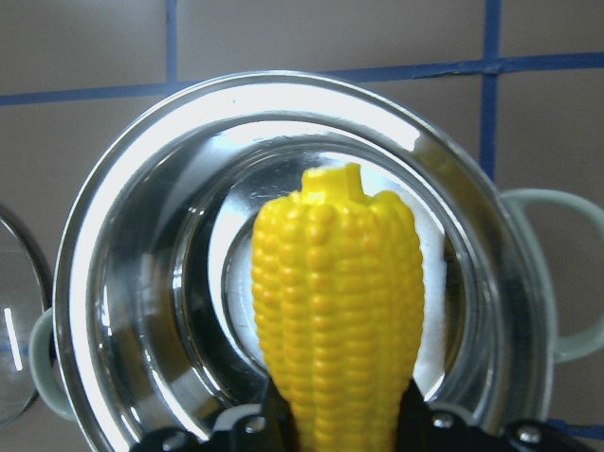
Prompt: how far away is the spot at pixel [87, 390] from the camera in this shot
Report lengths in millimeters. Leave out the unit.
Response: 210

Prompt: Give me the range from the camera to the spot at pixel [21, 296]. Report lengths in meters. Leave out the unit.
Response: 0.441

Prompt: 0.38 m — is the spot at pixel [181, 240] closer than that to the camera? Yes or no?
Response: yes

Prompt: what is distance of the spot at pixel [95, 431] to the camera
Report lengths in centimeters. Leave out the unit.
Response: 21.0

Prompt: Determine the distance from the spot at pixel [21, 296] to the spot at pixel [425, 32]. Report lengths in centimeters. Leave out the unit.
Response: 44.0

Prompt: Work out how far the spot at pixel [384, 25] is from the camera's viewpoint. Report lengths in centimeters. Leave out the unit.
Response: 30.2

